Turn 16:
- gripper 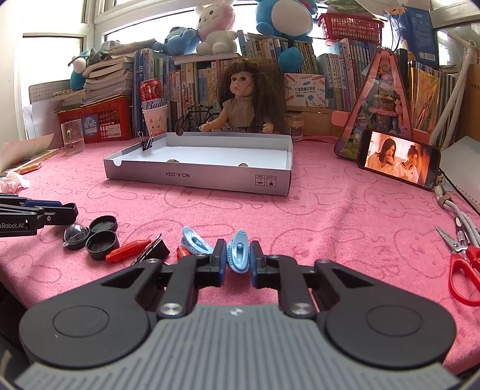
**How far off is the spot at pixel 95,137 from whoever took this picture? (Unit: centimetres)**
Roughly 69.1 cm.

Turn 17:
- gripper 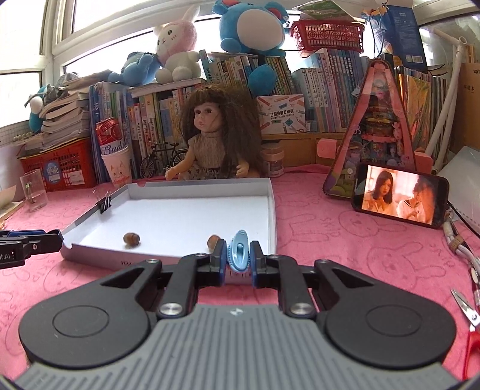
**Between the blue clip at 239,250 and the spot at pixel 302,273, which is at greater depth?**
The blue clip at 239,250 is more distant.

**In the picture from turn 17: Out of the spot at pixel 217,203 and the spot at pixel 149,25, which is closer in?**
The spot at pixel 217,203 is closest.

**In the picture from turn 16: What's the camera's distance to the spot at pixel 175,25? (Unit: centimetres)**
About 71.2 cm from the camera.

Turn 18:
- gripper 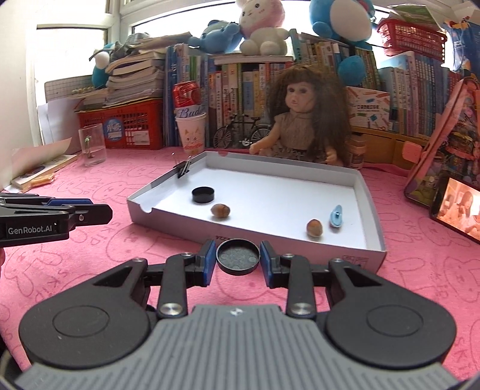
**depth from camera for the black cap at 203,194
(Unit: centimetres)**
The depth is 33.7 cm.

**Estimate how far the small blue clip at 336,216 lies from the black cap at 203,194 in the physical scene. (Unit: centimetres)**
Approximately 19.5 cm.

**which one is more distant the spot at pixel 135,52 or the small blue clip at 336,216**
The more distant is the spot at pixel 135,52.

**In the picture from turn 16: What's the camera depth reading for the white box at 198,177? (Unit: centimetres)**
Roughly 29.9 cm from the viewpoint.

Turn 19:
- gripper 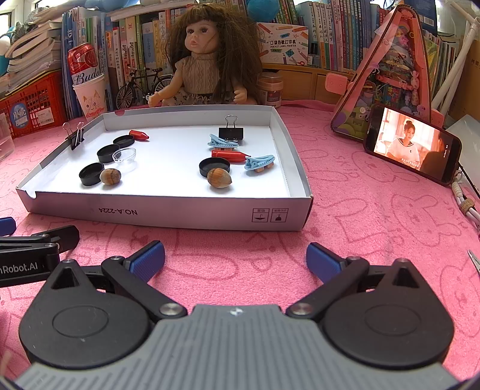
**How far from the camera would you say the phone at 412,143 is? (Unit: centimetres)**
About 25.4 cm.

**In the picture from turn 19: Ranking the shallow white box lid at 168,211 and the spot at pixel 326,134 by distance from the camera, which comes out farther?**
It's the spot at pixel 326,134.

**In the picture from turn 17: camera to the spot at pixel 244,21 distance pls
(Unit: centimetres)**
47.1 cm or so.

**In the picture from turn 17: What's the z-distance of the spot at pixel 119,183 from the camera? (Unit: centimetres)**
About 53.7 cm.

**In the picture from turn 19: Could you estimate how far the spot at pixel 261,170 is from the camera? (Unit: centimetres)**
Around 24.3 cm.

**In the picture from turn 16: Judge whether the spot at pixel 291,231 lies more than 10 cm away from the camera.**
yes

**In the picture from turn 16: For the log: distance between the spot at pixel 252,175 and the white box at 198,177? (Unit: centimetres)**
Roughly 7.4 cm in a straight line.

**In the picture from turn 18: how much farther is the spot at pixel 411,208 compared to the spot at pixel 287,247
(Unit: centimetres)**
Approximately 9.9 cm.

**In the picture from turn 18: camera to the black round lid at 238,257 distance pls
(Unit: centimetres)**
About 14.8 cm.

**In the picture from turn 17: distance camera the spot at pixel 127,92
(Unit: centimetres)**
It's roughly 53.5 cm from the lens.

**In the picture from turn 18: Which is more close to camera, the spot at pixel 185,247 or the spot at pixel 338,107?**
The spot at pixel 185,247 sits closer.

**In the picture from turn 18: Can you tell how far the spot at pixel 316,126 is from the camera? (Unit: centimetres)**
42.2 cm or so.

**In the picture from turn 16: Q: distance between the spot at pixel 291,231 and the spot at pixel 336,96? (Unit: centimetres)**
Looks like 52.3 cm.

